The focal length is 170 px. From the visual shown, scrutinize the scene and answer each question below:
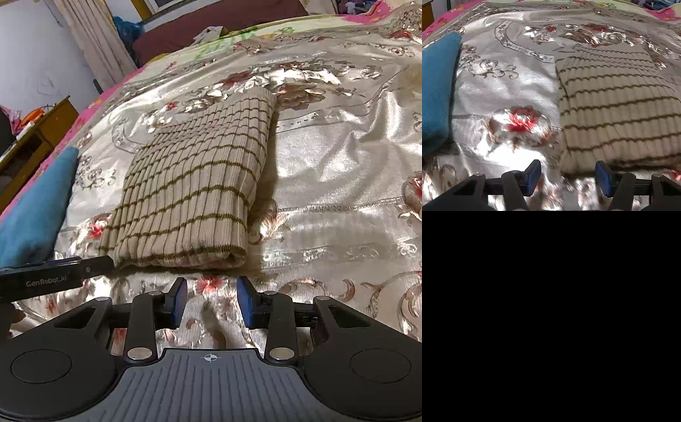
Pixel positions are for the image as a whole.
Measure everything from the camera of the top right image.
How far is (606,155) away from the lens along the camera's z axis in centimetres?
15.9

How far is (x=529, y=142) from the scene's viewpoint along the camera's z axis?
0.656 feet

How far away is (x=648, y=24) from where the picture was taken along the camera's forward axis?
64.2cm

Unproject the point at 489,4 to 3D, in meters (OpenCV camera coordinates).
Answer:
(-0.369, -0.593, 0.796)

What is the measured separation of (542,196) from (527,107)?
129 mm

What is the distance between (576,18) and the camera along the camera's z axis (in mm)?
572

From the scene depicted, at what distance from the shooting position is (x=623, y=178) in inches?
3.43

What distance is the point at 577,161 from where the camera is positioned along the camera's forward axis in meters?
0.160

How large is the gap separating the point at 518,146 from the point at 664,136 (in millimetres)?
176

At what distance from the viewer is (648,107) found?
0.188 metres

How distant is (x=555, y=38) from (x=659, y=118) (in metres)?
0.333

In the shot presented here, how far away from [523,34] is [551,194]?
0.402 metres

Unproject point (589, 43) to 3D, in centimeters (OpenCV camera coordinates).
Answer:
(9.6, -16.5, 41.0)

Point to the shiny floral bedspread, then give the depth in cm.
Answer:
[504,86], 27.4 cm

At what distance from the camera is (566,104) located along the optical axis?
219 millimetres

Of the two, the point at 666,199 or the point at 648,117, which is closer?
the point at 666,199

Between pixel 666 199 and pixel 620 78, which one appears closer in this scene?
pixel 666 199
